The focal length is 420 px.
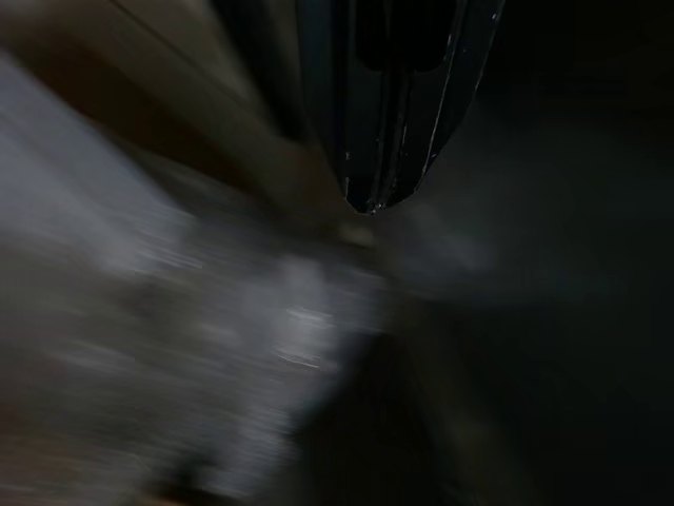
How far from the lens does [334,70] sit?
2.81 inches

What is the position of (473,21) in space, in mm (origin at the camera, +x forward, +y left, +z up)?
(67, -22, 38)

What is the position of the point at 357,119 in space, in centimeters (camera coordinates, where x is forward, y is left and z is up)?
(7.9, -0.4, 2.6)

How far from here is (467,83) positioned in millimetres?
76

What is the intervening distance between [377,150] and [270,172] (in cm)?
82.2

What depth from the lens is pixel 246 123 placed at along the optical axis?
844 millimetres

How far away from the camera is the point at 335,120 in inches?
3.09

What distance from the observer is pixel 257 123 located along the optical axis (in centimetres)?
84.8

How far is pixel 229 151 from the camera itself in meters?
0.851

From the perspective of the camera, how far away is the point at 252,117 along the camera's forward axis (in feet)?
2.763

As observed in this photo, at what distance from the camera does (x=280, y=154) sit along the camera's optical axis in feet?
2.865

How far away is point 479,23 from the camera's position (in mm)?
67

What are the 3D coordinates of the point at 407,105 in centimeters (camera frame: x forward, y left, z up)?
(7.7, -1.3, 2.8)
